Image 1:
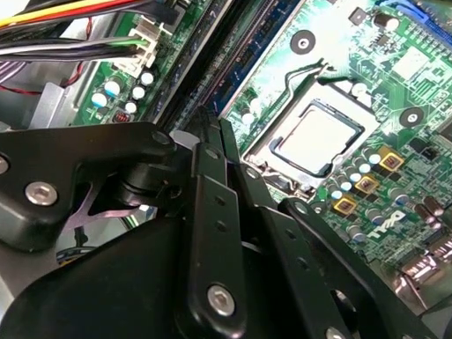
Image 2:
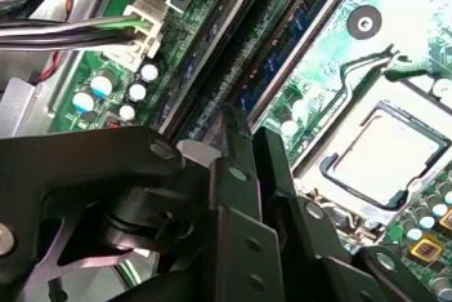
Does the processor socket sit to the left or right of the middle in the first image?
Right

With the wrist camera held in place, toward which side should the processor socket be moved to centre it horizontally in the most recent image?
Left

